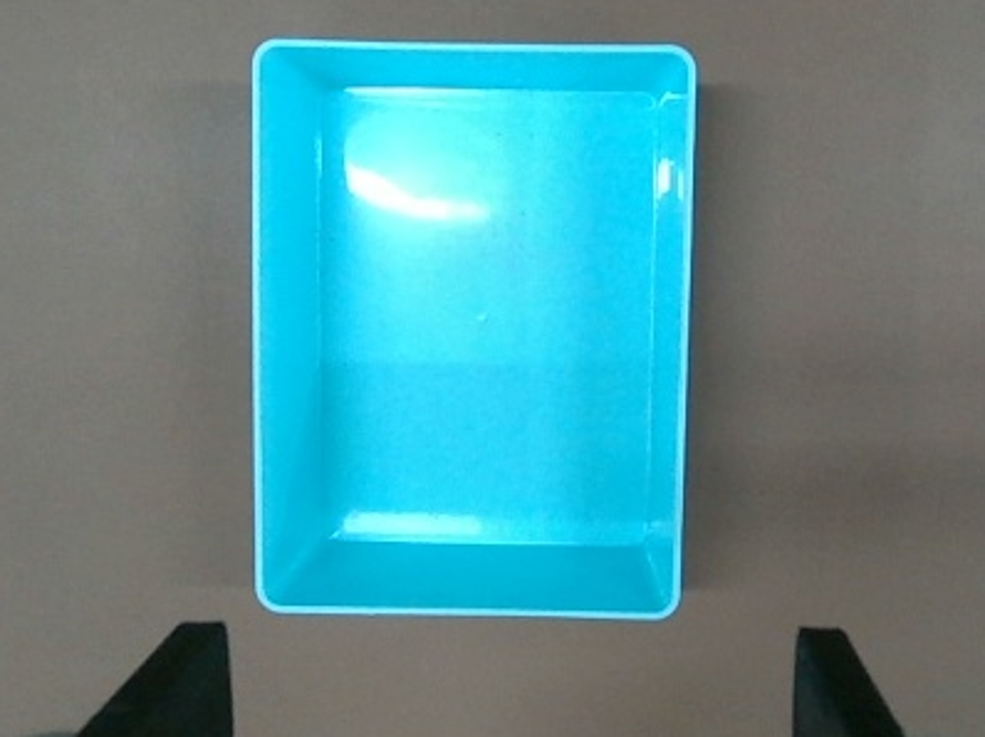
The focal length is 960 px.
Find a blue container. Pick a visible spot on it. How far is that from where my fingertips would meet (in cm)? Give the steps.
Where the fingertips would meet: pixel (511, 682), depth ≈ 16.4 cm
Blue container: pixel (473, 216), depth ≈ 62.6 cm
Ahead = object depth − fingertip depth = 62.6 − 16.4 = 46.2 cm
Right of the fingertips ≈ -5.4 cm
Down from the fingertips ≈ -13.0 cm
Straight-line distance = √(ahead² + right² + down²) = √(46.2² + (-5.4)² + (-13.0)²) = 48.3 cm
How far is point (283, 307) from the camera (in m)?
0.566
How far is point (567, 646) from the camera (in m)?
0.649
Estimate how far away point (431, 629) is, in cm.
64.8
